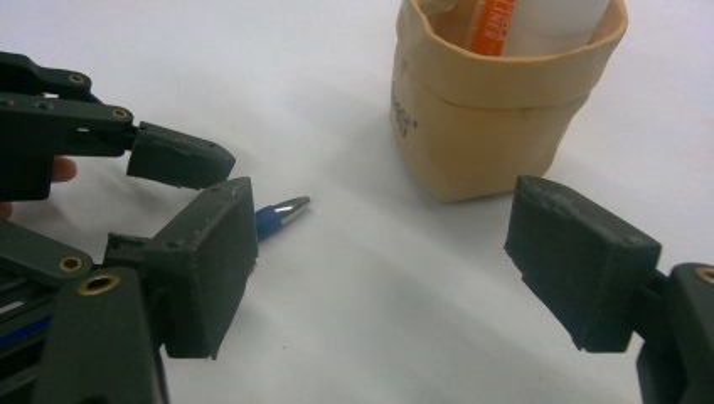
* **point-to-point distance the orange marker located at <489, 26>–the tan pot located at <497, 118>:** 5 centimeters
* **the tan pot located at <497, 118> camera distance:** 12 centimeters
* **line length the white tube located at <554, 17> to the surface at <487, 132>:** 4 centimeters
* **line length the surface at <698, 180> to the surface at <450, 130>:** 13 centimeters
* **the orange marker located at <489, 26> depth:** 14 centimeters
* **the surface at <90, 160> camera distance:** 19 centimeters
